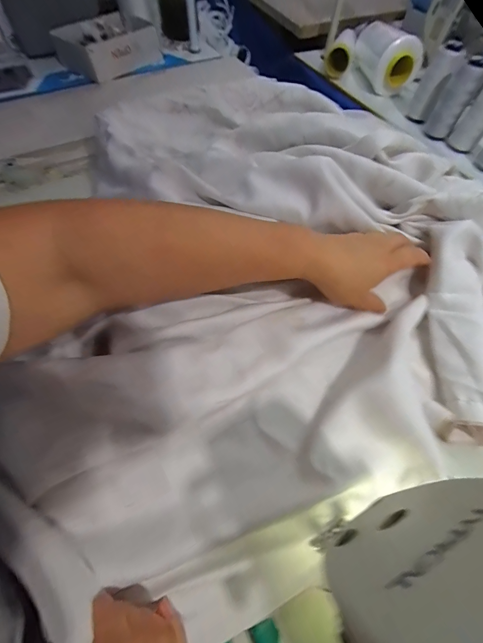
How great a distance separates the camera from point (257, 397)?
27.8 centimetres

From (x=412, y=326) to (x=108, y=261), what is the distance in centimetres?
28.6

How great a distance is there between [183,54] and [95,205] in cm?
75.4

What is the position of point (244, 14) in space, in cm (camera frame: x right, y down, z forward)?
(1.0, -91.9, 84.0)

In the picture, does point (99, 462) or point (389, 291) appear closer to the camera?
point (99, 462)

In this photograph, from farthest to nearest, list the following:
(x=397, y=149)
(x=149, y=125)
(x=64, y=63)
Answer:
(x=64, y=63), (x=149, y=125), (x=397, y=149)

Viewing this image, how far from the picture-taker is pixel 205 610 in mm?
204

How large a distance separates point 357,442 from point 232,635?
165mm

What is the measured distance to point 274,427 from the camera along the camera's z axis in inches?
10.56

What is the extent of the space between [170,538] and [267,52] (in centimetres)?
126.0

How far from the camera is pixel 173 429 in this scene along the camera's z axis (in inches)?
9.54

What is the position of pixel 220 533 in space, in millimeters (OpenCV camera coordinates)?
(-16, 163, 215)

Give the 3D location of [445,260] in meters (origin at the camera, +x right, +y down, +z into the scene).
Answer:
(0.221, -0.066, 0.297)

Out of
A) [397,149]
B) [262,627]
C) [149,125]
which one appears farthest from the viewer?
[149,125]

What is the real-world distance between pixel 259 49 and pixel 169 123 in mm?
720

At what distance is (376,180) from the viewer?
34.7cm

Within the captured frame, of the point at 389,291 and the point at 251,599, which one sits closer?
the point at 251,599

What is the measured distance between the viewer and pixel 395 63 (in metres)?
0.553

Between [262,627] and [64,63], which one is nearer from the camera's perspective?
[262,627]

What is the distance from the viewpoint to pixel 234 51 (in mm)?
813

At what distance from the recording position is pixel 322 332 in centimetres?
28.8

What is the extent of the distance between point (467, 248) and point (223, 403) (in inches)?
12.33

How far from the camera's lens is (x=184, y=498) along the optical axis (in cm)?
23.8
